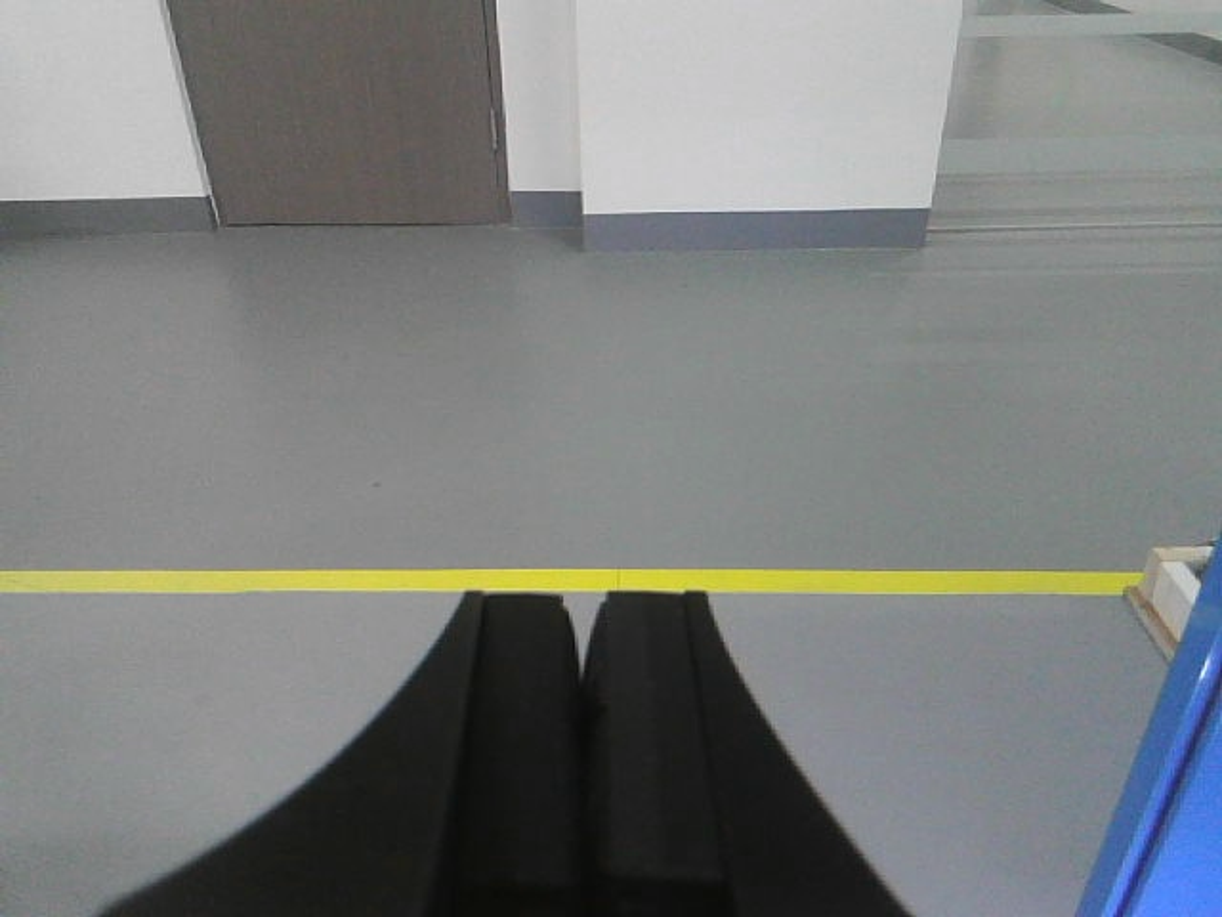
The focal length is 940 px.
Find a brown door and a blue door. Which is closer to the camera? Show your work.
Brown door: pixel (346, 113), depth ≈ 280.2 cm
Blue door: pixel (1169, 805), depth ≈ 54.3 cm
Comparison: 54.3 < 280.2
Closer: blue door
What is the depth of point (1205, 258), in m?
2.491
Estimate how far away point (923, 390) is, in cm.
194.6
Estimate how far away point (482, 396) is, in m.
2.001
